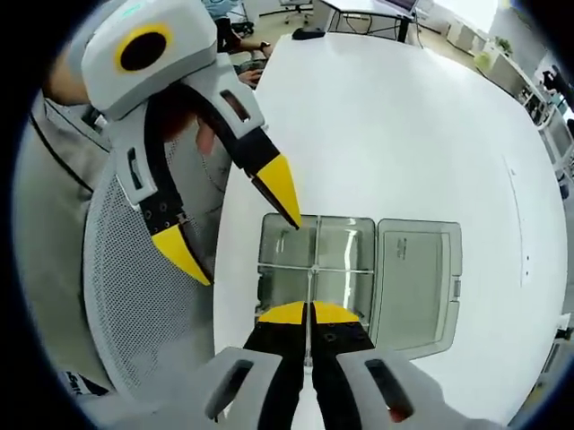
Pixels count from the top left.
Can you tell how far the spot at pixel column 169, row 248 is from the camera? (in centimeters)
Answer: Maybe 9.1 centimeters.
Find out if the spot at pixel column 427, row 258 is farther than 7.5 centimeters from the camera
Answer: yes
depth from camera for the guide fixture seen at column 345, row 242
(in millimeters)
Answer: 226 millimeters.
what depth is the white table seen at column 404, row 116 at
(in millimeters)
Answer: Approximately 266 millimeters.
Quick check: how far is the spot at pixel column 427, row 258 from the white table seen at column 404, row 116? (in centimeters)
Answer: Roughly 24.5 centimeters.
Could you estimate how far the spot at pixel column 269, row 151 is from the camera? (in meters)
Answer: Looks like 0.105 meters.
